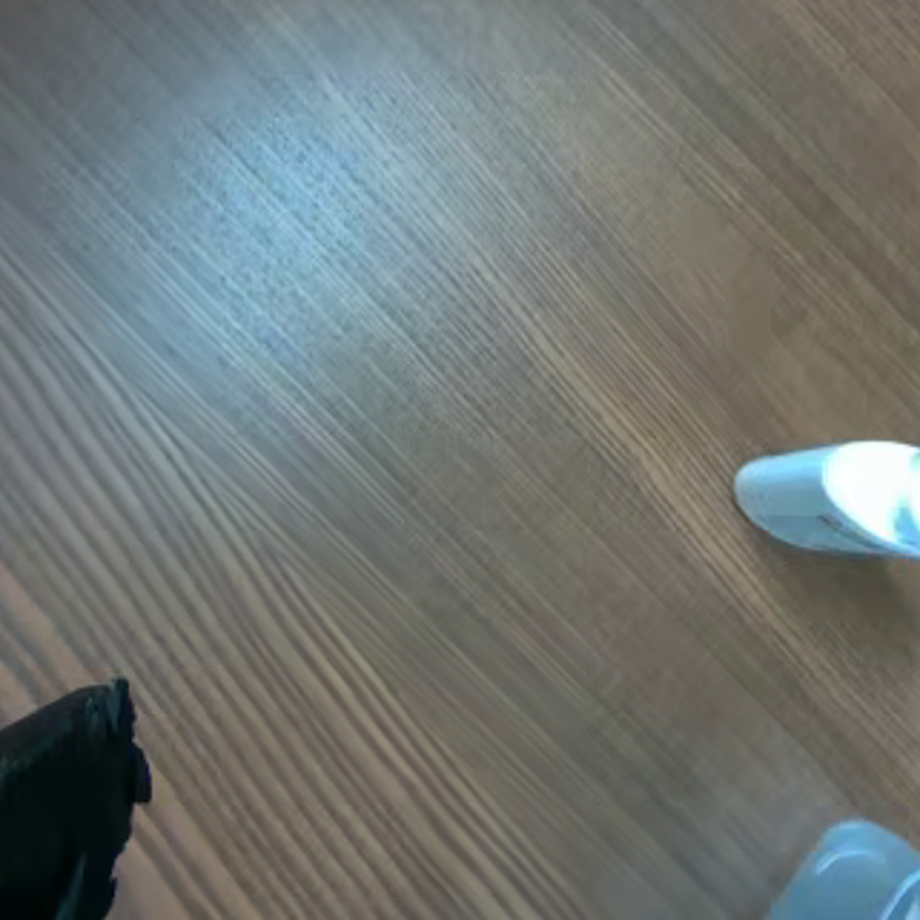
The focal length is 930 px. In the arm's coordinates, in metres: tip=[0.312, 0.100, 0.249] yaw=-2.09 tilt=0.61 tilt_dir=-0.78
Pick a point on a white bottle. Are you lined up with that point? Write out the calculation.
White bottle: pixel (869, 494)
Where the gripper would land if lowered vertically: (461, 585)
Error right in the picture ≈ 0.117 m
Error up in the picture ≈ 0.033 m
Picture right, in the arm's axes = (cos(yaw), sin(yaw)) = (cos(-2.09), sin(-2.09)) = (-0.496, -0.868)
Picture up, in the arm's axes = (-sin(yaw), cos(yaw)) = (0.868, -0.496)
Move = error right × picture right + error up × picture up = 0.117 × (-0.496, -0.868) + 0.033 × (0.868, -0.496) = (-0.029, -0.118) m
Goal = tip + move = (0.312, 0.100) + (-0.029, -0.118) = (0.283, -0.018) m
Length of the move = √((-0.029)² + (-0.118)²) = 0.122 m
Lined up (within 0.02 m)? 0.122 ≥ 0.02, so no
